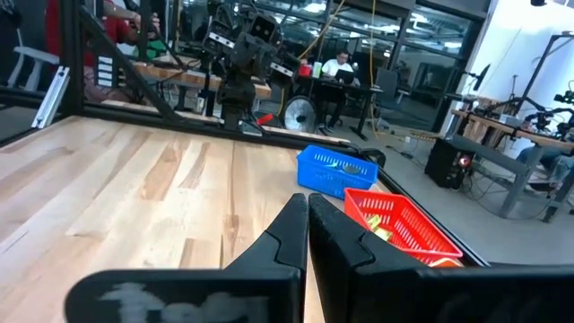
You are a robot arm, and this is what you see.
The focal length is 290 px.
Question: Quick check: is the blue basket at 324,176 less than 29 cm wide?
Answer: Yes

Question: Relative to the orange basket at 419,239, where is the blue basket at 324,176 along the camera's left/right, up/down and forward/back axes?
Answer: 12.6 cm to the left / 8.7 cm up / 12.0 cm forward

